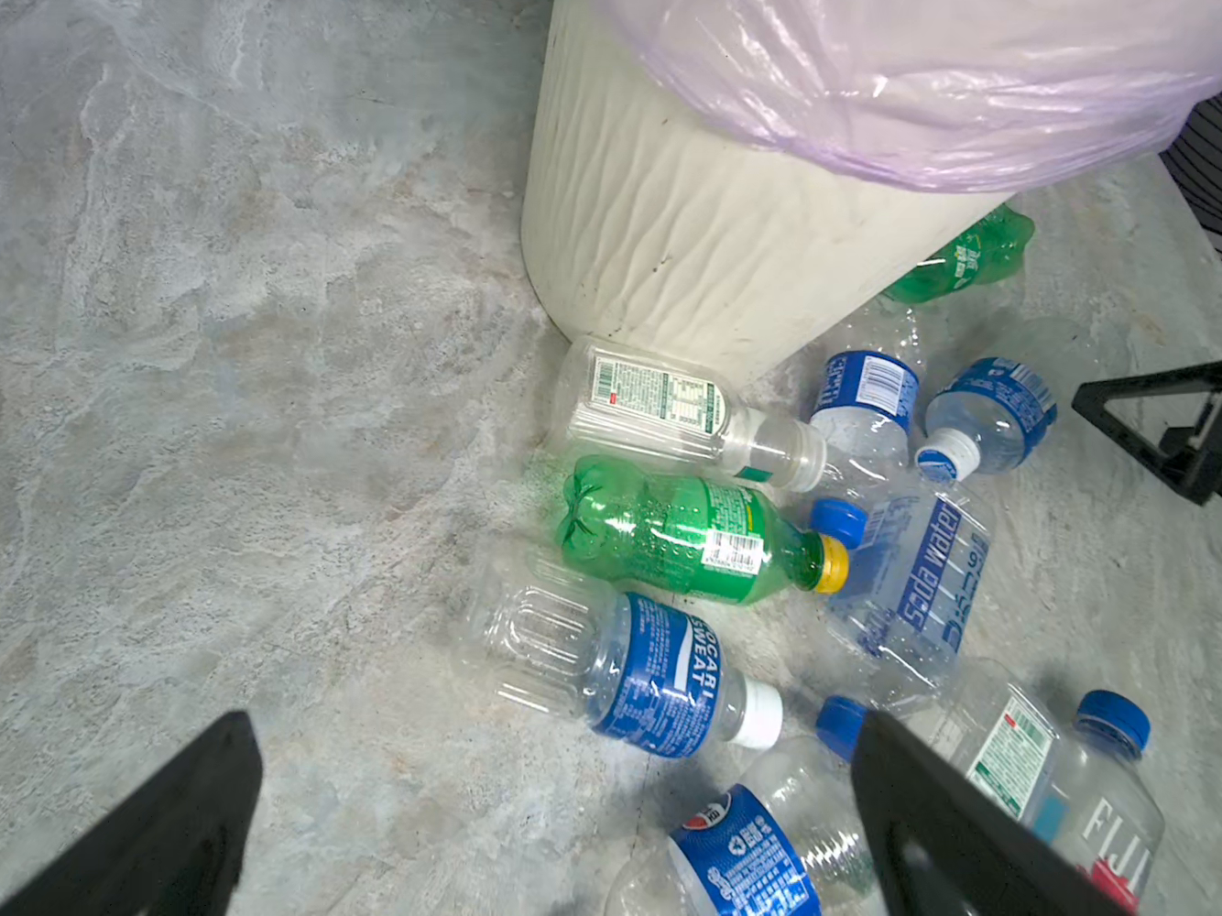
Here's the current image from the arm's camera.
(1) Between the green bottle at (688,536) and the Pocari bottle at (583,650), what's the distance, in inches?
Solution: approximately 3.0 inches
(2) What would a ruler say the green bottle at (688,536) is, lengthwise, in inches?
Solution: approximately 6.3 inches
